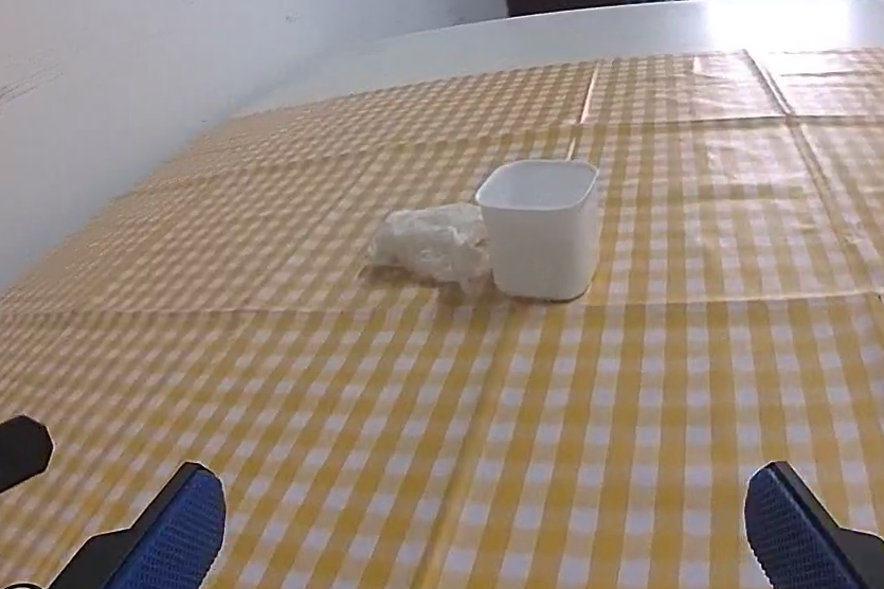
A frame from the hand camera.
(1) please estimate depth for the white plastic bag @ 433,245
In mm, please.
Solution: 396 millimeters
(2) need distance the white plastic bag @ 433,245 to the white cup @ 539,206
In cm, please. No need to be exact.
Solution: 9 centimeters
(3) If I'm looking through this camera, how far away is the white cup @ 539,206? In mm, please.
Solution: 331 millimeters
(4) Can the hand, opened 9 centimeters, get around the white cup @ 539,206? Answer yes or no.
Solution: yes
